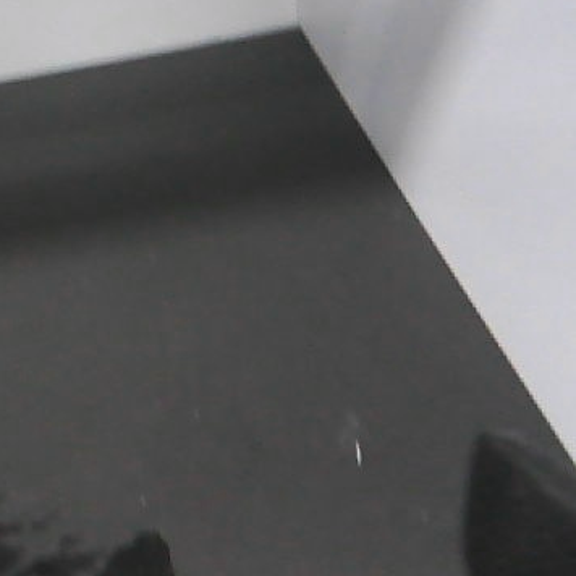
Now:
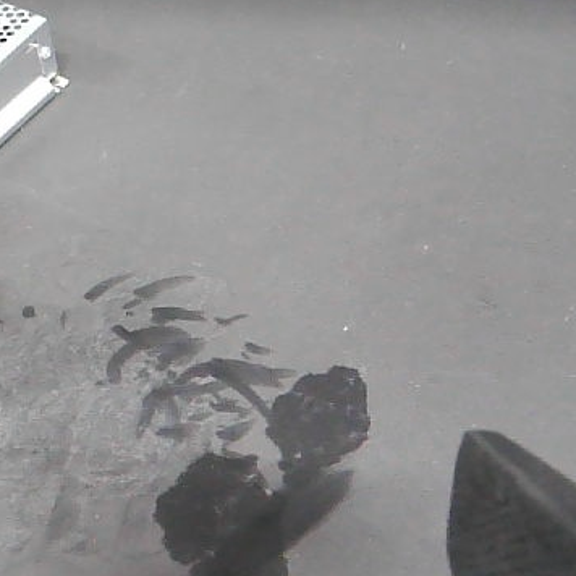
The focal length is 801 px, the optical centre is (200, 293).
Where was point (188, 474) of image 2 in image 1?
out of view
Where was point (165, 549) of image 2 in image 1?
out of view
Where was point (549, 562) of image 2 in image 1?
on the gripper
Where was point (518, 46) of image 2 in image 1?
[239, 238]
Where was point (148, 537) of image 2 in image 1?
out of view
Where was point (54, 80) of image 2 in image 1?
out of view
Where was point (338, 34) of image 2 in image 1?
[99, 262]
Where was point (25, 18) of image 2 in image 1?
out of view
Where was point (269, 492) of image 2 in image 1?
out of view
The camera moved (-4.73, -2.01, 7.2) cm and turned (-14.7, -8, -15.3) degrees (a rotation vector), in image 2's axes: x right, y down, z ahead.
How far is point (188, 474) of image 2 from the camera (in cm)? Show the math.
Match in image 1: out of view, so can't triangulate
Depth ≈ 31.5 cm
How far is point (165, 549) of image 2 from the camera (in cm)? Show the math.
Match in image 1: out of view, so can't triangulate
Depth ≈ 29.8 cm
